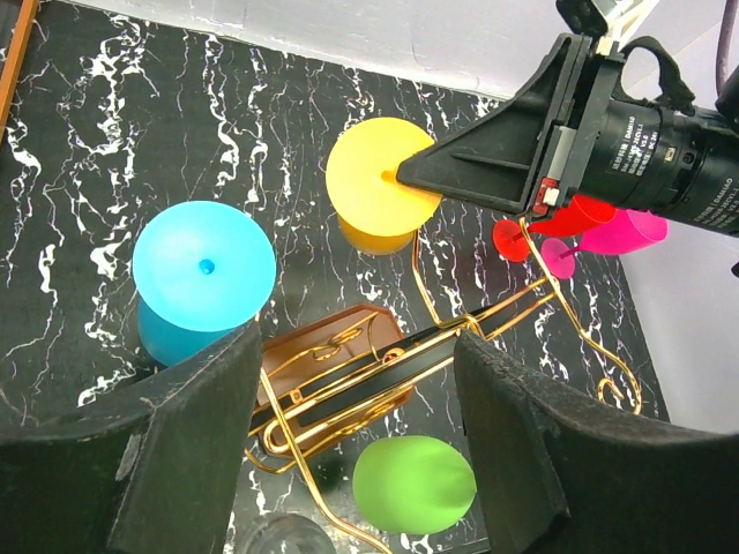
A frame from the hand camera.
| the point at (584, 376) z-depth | 0.71 m. |
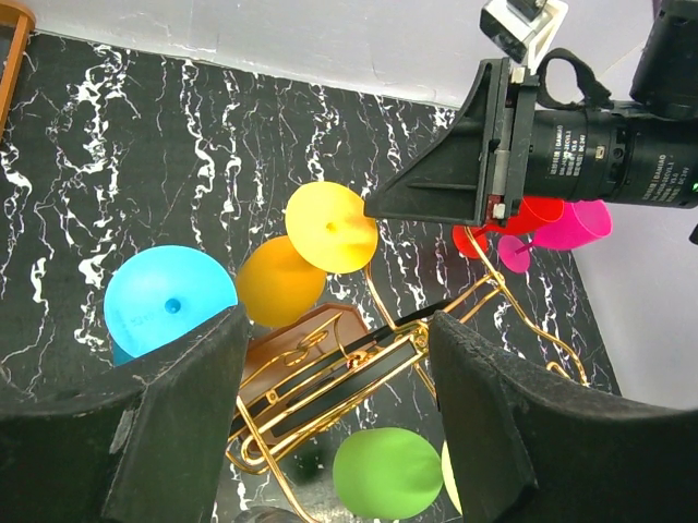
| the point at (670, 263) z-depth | 0.72 m. |
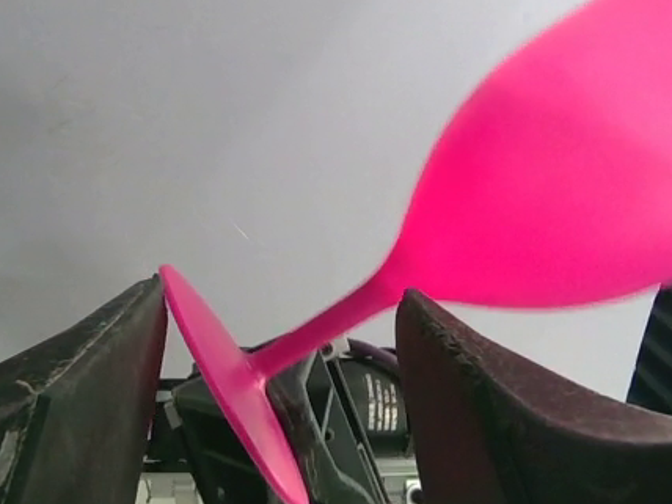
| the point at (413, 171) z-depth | 0.75 m. |
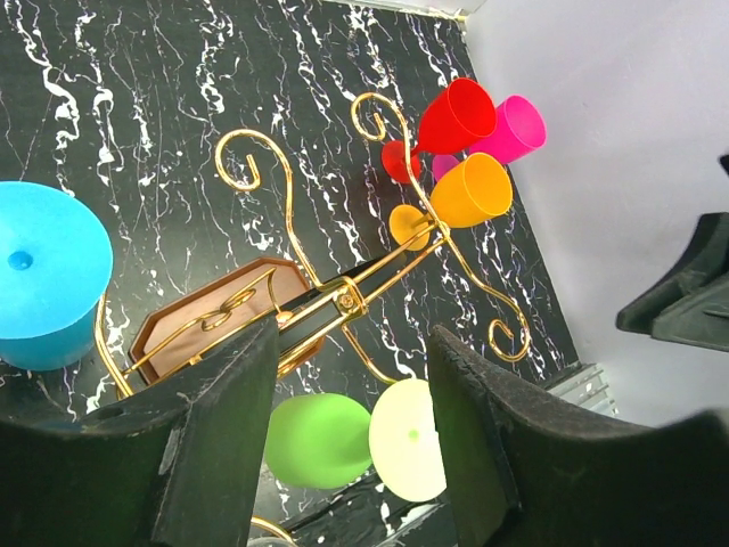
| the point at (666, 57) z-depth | 0.64 m. |
